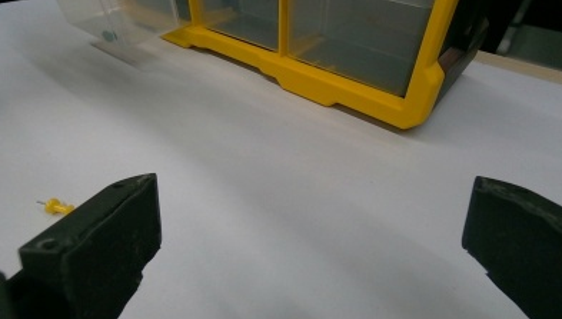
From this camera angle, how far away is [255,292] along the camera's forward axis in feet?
0.485

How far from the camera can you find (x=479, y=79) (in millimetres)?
309

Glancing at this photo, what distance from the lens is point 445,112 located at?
0.872ft

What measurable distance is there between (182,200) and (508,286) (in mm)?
163

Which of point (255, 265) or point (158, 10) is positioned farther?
point (158, 10)

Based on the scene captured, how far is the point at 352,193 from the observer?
0.195 m

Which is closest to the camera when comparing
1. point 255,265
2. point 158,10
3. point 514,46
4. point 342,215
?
point 255,265

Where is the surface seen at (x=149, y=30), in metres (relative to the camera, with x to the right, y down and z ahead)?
(-0.131, -0.128, 0.307)

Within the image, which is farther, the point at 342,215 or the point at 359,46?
the point at 359,46

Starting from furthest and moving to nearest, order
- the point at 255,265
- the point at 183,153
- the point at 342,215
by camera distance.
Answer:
the point at 183,153 > the point at 342,215 > the point at 255,265

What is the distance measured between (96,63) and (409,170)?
0.325 m

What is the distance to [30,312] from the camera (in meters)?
0.055

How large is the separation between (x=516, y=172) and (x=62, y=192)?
29.9 cm

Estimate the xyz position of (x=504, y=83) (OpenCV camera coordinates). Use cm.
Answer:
(21.8, -7.4, 30.3)

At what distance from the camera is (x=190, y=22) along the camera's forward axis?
335 millimetres

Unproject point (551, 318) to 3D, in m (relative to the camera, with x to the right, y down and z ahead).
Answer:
(0.055, 0.033, 0.064)

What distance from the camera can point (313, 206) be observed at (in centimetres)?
18.8

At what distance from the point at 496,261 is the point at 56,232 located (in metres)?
0.097

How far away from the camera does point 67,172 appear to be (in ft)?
0.676

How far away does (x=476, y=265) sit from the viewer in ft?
0.523

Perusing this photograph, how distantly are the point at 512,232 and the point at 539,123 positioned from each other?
24.9 cm

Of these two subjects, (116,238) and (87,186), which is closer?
(116,238)

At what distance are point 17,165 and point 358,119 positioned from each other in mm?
251
